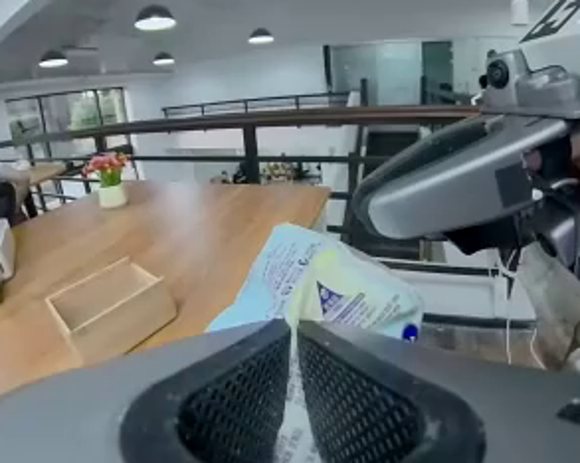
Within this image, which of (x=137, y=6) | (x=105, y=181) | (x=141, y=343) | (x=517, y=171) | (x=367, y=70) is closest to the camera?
(x=517, y=171)

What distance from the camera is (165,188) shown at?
3.560ft

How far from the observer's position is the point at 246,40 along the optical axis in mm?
5645

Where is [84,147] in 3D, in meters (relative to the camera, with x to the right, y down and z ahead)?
(-4.244, -1.589, 5.226)

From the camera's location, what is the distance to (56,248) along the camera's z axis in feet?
2.280

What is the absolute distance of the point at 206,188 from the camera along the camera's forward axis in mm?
1058

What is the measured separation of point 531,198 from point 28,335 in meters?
0.664

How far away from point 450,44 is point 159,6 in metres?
5.753

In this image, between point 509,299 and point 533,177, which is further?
point 509,299

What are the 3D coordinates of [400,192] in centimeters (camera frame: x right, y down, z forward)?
(5.0, -1.6, 12.9)

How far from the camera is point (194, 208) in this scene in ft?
2.912

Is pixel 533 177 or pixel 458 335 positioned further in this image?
pixel 458 335

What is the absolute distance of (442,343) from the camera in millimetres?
1203

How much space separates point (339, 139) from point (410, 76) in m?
2.512

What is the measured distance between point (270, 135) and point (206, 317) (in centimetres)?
535.9

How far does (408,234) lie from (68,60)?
6.886 m

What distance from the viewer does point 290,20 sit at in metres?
5.307

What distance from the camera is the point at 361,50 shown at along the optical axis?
5.673 m

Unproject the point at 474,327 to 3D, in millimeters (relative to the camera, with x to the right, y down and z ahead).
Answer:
(823, 459, 1233)

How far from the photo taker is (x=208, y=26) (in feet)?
18.077

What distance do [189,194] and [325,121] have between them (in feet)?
2.183

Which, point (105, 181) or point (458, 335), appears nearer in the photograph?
point (105, 181)

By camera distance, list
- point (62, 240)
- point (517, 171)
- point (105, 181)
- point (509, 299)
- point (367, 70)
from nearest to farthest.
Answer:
point (517, 171), point (62, 240), point (105, 181), point (509, 299), point (367, 70)
